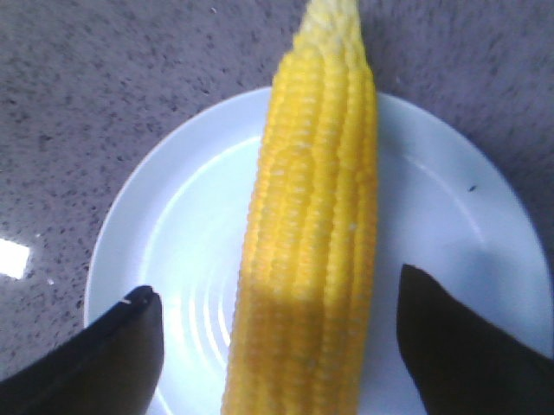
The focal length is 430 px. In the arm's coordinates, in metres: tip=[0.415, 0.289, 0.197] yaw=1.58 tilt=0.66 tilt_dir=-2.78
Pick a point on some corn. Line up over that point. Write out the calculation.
Corn: pixel (306, 267)
Where the gripper would land: (298, 313)
Gap right in the picture ≈ 0.003 m
Gap up in the picture ≈ 0.013 m
Picture right, in the arm's axes = (cos(yaw), sin(yaw)) = (cos(1.58), sin(1.58)) = (-0.009, 1.000)
Picture up, in the arm's axes = (-sin(yaw), cos(yaw)) = (-1.000, -0.009)
Move = gap right × picture right + gap up × picture up = 0.003 × (-0.009, 1.000) + 0.013 × (-1.000, -0.009) = (-0.013, 0.003) m
Goal = tip + move = (0.415, 0.289) + (-0.013, 0.003) = (0.402, 0.292) m
Distance to move = √((-0.013)² + 0.003²) = 0.013 m
Lined up before the move (within 0.02 m)? 0.013 < 0.02, so yes
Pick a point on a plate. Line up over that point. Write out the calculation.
Plate: pixel (453, 220)
Where the gripper would land: (298, 313)
Gap right in the picture ≈ 0.052 m
Gap up in the picture ≈ 0.035 m
Picture right, in the arm's axes = (cos(yaw), sin(yaw)) = (cos(1.58), sin(1.58)) = (-0.009, 1.000)
Picture up, in the arm's axes = (-sin(yaw), cos(yaw)) = (-1.000, -0.009)
Move = gap right × picture right + gap up × picture up = 0.052 × (-0.009, 1.000) + 0.035 × (-1.000, -0.009) = (-0.035, 0.052) m
Goal = tip + move = (0.415, 0.289) + (-0.035, 0.052) = (0.380, 0.341) m
Distance to move = √((-0.035)² + 0.052²) = 0.063 m
Lined up before the move (within 0.02 m)? 0.063 ≥ 0.02, so no
